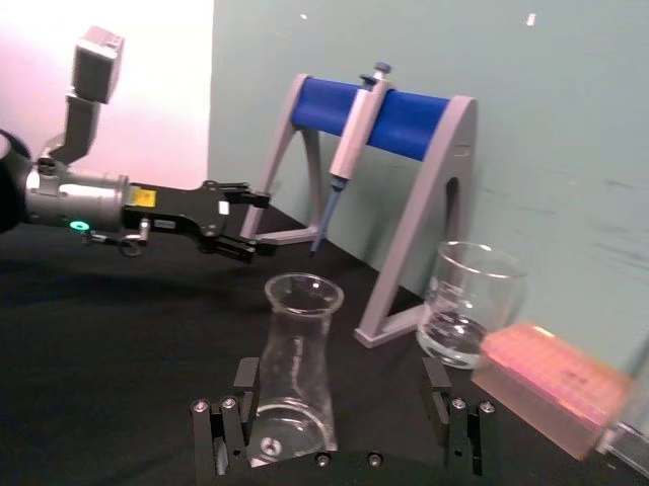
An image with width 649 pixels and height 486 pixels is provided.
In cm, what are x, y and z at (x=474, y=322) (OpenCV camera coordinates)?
(15.6, 8.2, 40.9)

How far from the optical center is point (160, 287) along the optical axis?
487 millimetres

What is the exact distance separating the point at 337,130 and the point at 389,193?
141 mm

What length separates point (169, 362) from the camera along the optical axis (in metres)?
0.37

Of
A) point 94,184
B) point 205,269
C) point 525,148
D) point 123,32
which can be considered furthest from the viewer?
point 123,32

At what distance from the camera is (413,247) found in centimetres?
42.1

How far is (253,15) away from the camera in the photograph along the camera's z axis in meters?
0.83

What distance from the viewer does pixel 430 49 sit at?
1.693 ft

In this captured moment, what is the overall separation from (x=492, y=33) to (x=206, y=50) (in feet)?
2.51

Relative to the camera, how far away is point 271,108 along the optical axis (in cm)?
82.8

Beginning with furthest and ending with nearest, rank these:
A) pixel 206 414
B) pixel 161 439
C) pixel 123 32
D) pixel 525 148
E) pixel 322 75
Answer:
pixel 123 32 > pixel 322 75 > pixel 525 148 > pixel 161 439 > pixel 206 414

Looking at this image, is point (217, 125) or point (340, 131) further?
point (217, 125)

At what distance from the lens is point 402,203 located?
587 mm

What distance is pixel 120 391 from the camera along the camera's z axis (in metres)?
0.33

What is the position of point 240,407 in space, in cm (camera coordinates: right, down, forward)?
(-2.8, 5.8, 13.9)

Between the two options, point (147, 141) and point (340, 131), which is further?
point (147, 141)

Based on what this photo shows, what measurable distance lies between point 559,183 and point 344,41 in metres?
0.40

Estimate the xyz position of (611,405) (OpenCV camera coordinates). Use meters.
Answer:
(0.245, 0.138, 0.334)

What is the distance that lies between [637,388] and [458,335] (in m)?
0.16

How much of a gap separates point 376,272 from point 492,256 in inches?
8.32

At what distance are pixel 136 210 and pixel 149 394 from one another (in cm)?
16.4

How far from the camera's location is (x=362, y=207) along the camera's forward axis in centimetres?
65.3

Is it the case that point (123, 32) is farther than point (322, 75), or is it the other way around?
point (123, 32)
